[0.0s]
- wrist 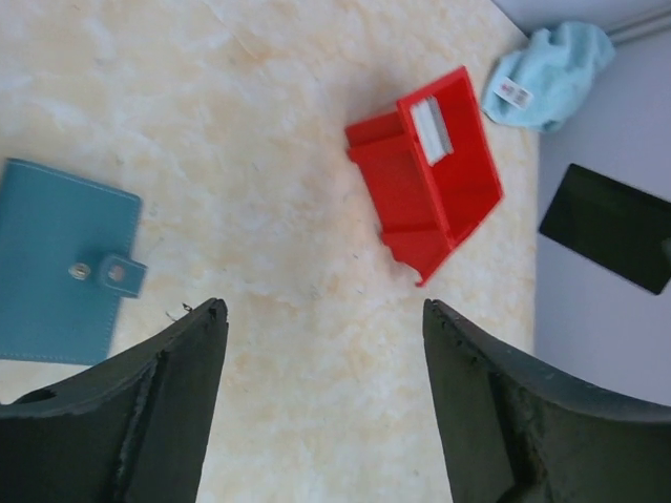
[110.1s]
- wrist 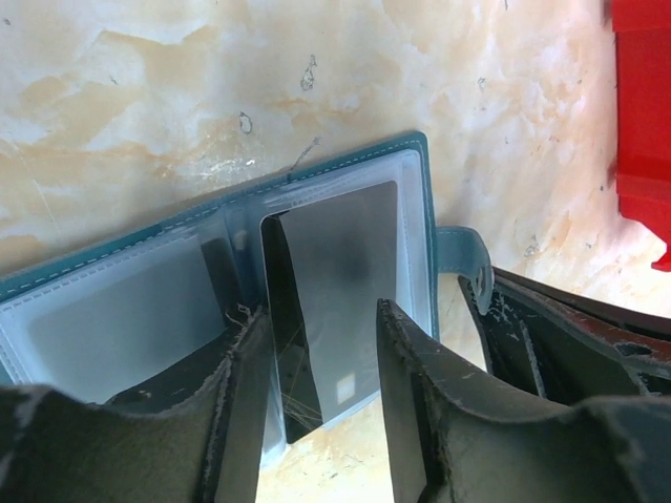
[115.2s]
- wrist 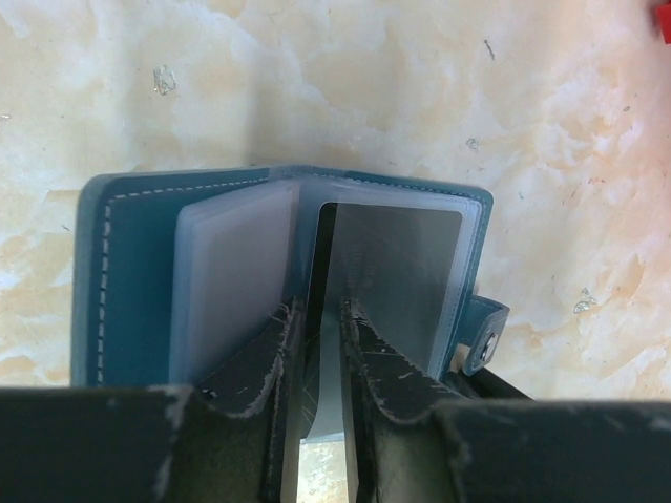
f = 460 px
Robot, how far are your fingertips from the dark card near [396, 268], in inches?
About 1.1 inches.
